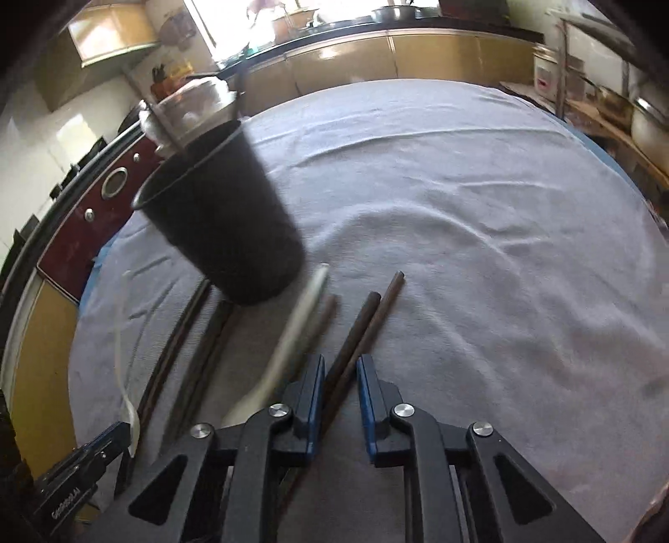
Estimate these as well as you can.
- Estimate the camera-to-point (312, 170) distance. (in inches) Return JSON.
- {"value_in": 9.7}
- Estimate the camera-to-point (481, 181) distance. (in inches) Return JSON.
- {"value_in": 7.1}
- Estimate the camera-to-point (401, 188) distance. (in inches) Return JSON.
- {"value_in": 7.7}
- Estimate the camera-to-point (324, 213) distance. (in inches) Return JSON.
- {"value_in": 8.0}
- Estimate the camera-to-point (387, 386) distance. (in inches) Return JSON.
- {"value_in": 3.8}
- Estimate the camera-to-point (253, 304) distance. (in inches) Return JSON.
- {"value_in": 6.8}
